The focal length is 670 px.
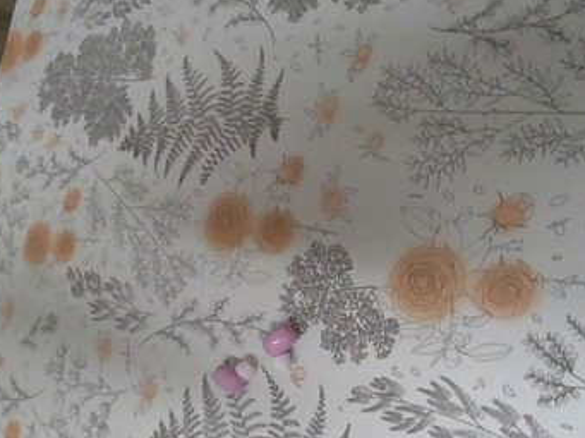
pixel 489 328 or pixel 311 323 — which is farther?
pixel 311 323

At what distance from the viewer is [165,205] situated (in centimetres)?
48.7

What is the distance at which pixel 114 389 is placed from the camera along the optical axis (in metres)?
0.47

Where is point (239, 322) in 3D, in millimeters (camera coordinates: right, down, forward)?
(-34, 66, 423)

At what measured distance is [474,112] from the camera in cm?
36.8

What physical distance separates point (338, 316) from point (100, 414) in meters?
0.21

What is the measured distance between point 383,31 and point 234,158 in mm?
124

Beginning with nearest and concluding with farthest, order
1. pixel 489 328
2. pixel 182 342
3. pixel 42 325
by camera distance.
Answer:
1. pixel 489 328
2. pixel 182 342
3. pixel 42 325

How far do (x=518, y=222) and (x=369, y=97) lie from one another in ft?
0.39

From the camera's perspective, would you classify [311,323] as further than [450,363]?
Yes

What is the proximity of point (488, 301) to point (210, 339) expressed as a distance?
0.18 meters

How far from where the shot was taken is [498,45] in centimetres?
37.0

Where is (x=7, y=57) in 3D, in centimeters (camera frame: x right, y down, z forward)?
(-28.6, -16.2, 66.5)

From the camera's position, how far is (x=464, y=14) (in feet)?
1.27

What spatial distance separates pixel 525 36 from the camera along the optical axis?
0.36 metres

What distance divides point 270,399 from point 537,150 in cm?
20.1

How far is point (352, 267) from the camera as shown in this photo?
38.7 cm

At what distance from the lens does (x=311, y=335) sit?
15.41 inches

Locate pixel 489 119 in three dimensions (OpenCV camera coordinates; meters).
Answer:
(0.100, -0.050, 0.362)

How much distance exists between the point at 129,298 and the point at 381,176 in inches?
8.37

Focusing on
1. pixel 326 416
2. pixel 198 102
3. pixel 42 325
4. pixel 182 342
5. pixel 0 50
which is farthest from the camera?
pixel 0 50

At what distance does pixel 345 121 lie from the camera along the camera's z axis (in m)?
0.41

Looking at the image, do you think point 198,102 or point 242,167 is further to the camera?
point 198,102
